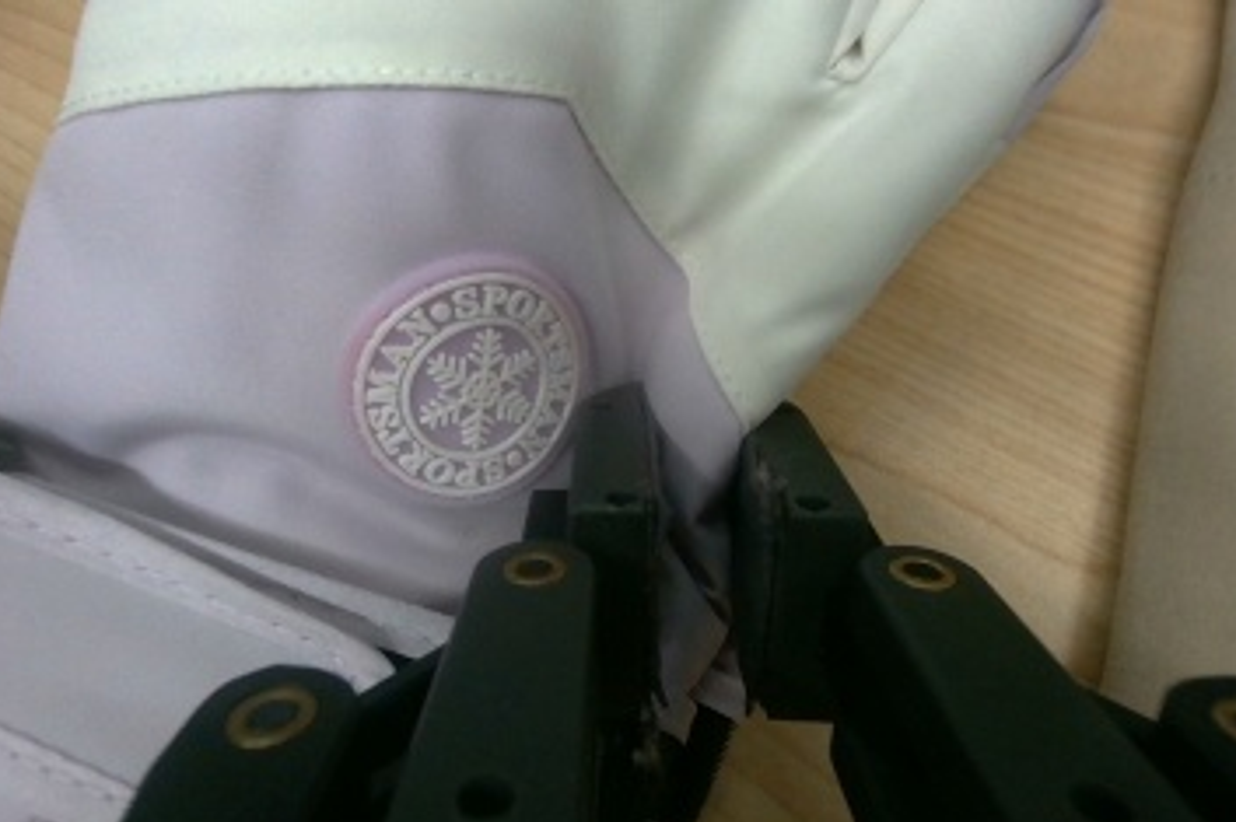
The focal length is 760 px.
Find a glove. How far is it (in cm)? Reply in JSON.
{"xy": [404, 218], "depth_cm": 8.1}
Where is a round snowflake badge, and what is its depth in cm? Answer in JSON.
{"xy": [467, 365], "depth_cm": 8.7}
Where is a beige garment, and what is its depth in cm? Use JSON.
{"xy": [1234, 585], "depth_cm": 11.3}
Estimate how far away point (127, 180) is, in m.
0.078
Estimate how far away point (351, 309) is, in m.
0.083
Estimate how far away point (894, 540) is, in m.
0.121
